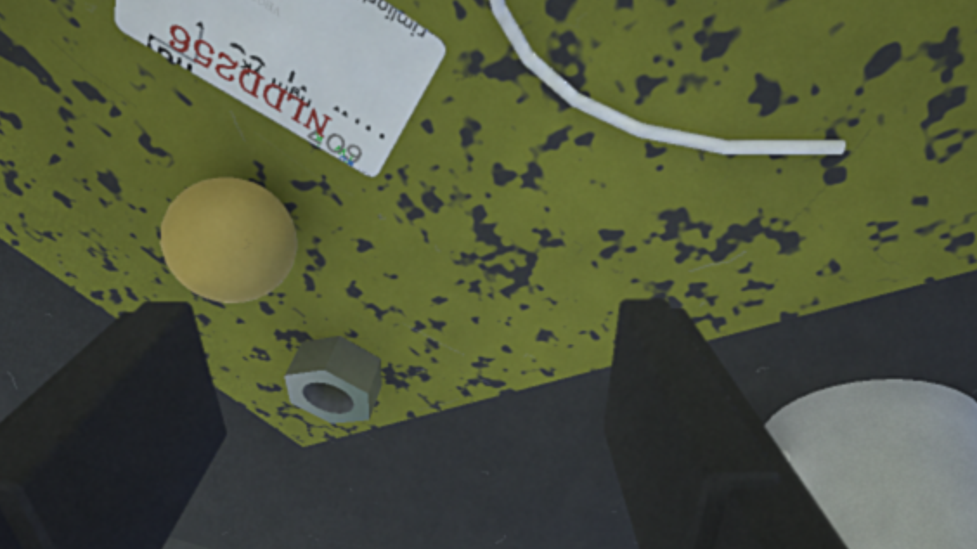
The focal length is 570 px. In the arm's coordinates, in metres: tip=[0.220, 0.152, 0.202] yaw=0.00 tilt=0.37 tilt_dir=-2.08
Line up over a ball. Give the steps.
Ball: at (229, 239)
Where the gripper would land: (510, 72)
Gap right in the picture ≈ -0.081 m
Gap up in the picture ≈ -0.044 m
Picture right, in the arm's axes = (cos(yaw), sin(yaw)) = (cos(0.00), sin(0.00)) = (1.000, 0.000)
Picture up, in the arm's axes = (-sin(yaw), cos(yaw)) = (0.000, 1.000)
Move = gap right * picture right + gap up * picture up = -0.081 * (1.000, 0.000) + (-0.044) * (0.000, 1.000) = (-0.081, -0.044) m
New position = tip + move = (0.220, 0.152) + (-0.081, -0.044) = (0.139, 0.108) m
Length of the move = sqrt((-0.081)^2 + (-0.044)^2) = 0.092 m
Lined up before the move (within 0.02 m)? 0.092 >= 0.02, so no
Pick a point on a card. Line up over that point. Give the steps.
Card: at (265, 14)
Where the gripper would land: (510, 72)
Gap right in the picture ≈ -0.069 m
Gap up in the picture ≈ 0.011 m
Picture right, in the arm's axes = (cos(yaw), sin(yaw)) = (cos(0.00), sin(0.00)) = (1.000, 0.000)
Picture up, in the arm's axes = (-sin(yaw), cos(yaw)) = (0.000, 1.000)
Move = gap right * picture right + gap up * picture up = -0.069 * (1.000, 0.000) + 0.011 * (0.000, 1.000) = (-0.069, 0.011) m
New position = tip + move = (0.220, 0.152) + (-0.069, 0.011) = (0.151, 0.163) m
Length of the move = sqrt((-0.069)^2 + 0.011^2) = 0.070 m
Lined up before the move (within 0.02 m)? 0.070 >= 0.02, so no
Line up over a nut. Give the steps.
Nut: at (340, 371)
Where the gripper would land: (510, 72)
Gap right in the picture ≈ -0.068 m
Gap up in the picture ≈ -0.131 m
Picture right, in the arm's axes = (cos(yaw), sin(yaw)) = (cos(0.00), sin(0.00)) = (1.000, 0.000)
Picture up, in the arm's axes = (-sin(yaw), cos(yaw)) = (0.000, 1.000)
Move = gap right * picture right + gap up * picture up = -0.068 * (1.000, 0.000) + (-0.131) * (0.000, 1.000) = (-0.068, -0.131) m
New position = tip + move = (0.220, 0.152) + (-0.068, -0.131) = (0.152, 0.021) m
Length of the move = sqrt((-0.068)^2 + (-0.131)^2) = 0.148 m
Lined up before the move (within 0.02 m)? 0.148 >= 0.02, so no
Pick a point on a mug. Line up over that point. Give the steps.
Mug: at (939, 527)
Where the gripper would land: (510, 72)
Gap right in the picture ≈ 0.153 m
Gap up in the picture ≈ -0.109 m
Picture right, in the arm's axes = (cos(yaw), sin(yaw)) = (cos(0.00), sin(0.00)) = (1.000, 0.000)
Picture up, in the arm's axes = (-sin(yaw), cos(yaw)) = (0.000, 1.000)
Move = gap right * picture right + gap up * picture up = 0.153 * (1.000, 0.000) + (-0.109) * (0.000, 1.000) = (0.153, -0.109) m
New position = tip + move = (0.220, 0.152) + (0.153, -0.109) = (0.373, 0.043) m
Length of the move = sqrt(0.153^2 + (-0.109)^2) = 0.188 m
Lined up before the move (within 0.02 m)? 0.188 >= 0.02, so no
